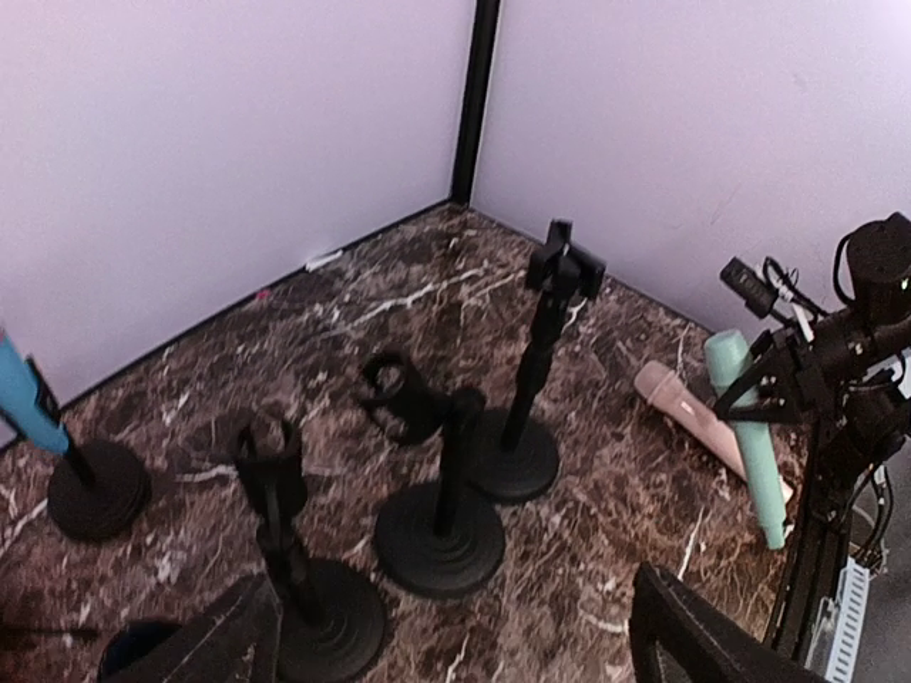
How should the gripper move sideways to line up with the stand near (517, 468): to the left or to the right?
Right
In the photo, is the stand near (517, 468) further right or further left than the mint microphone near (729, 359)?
Left
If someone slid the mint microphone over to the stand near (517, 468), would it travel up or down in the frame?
Down
